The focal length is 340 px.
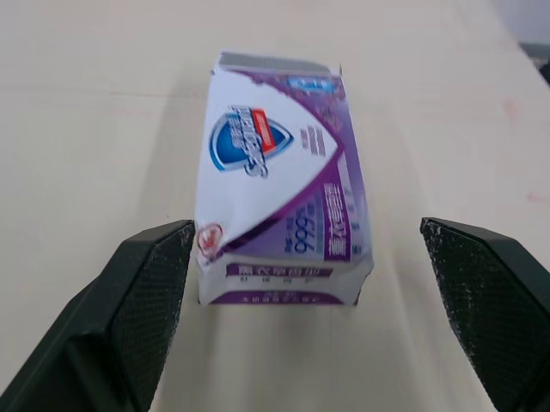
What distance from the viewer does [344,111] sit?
0.132m

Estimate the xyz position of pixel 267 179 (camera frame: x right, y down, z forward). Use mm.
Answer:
(-3, -9, 108)

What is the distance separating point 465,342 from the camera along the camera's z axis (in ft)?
0.269

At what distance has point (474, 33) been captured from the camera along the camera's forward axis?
24.0cm

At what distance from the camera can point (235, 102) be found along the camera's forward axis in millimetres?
132

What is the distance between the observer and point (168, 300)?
0.080 meters

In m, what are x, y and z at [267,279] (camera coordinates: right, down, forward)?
(-0.003, 0.022, 0.103)

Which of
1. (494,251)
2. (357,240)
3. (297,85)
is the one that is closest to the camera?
(494,251)

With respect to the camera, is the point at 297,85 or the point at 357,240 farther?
the point at 297,85

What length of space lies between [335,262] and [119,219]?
0.085 metres

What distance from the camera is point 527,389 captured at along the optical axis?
0.061 meters

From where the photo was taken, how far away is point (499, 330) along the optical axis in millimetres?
66

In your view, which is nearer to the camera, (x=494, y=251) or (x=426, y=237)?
(x=494, y=251)

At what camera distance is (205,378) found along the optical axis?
3.96 inches

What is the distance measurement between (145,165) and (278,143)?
65mm

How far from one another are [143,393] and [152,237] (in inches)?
1.30

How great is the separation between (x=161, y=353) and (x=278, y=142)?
2.99 inches

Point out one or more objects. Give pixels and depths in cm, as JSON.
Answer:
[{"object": "pack", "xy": [280, 222], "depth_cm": 9.9}]
